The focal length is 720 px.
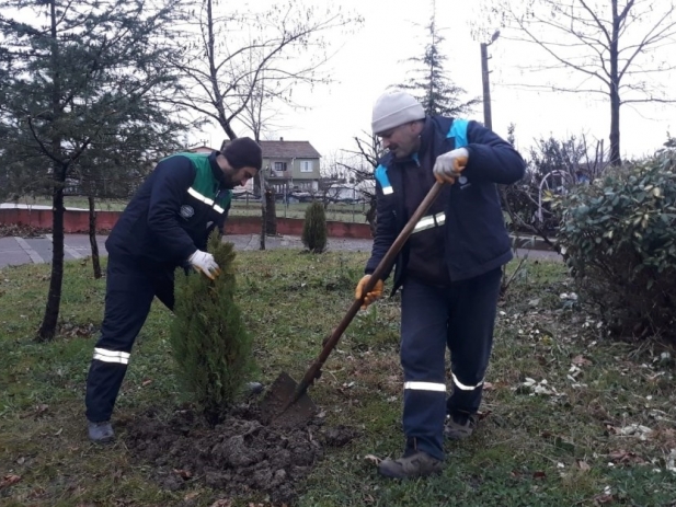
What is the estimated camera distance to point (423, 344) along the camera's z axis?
3646mm

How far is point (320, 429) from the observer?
4.19 m

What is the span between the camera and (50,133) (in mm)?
5701

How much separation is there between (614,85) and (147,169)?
10.4m

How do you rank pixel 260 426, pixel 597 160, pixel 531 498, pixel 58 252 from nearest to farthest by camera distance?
pixel 531 498, pixel 260 426, pixel 58 252, pixel 597 160

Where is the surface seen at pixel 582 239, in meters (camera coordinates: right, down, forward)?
(1.91, -0.11, 5.66)

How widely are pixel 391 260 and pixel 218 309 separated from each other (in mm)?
1037

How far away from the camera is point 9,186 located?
589 cm

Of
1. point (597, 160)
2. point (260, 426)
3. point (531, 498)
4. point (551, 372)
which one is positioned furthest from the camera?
point (597, 160)

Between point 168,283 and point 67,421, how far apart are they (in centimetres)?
108

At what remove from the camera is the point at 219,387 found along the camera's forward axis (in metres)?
4.10

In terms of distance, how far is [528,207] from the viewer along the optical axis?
11841mm

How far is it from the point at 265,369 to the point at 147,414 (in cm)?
114

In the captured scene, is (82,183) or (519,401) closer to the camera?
(519,401)

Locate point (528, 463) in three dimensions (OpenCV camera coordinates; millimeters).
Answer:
(992, 1095, 3756)

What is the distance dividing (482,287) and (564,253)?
103 inches

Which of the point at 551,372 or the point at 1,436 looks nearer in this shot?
the point at 1,436

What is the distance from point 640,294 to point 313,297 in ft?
11.9

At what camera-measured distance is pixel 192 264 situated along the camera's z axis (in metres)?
4.06

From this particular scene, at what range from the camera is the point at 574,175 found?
8909 mm

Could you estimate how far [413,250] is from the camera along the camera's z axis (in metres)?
3.76

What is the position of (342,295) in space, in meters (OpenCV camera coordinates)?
(0.05, 0.47, 8.13)

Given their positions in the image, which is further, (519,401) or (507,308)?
(507,308)
